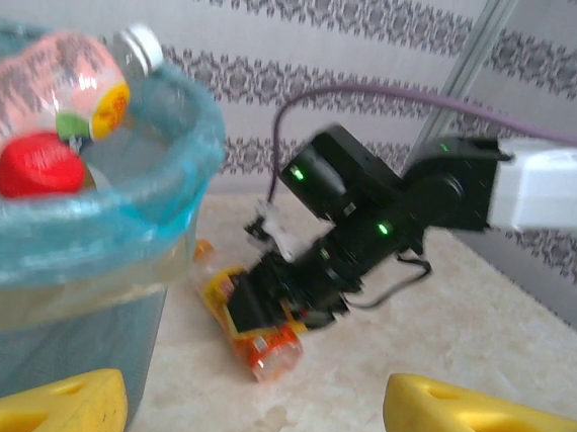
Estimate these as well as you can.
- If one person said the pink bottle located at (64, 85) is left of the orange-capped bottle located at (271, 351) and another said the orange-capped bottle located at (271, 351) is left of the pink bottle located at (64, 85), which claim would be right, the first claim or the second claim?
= the first claim
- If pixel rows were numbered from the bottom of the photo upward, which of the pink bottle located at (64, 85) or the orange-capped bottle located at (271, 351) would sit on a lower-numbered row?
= the orange-capped bottle
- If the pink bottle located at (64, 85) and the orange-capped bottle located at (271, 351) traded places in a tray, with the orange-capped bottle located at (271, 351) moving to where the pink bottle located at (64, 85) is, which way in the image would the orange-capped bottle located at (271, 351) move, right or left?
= left
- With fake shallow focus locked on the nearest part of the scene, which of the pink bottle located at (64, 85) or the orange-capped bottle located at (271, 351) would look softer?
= the orange-capped bottle
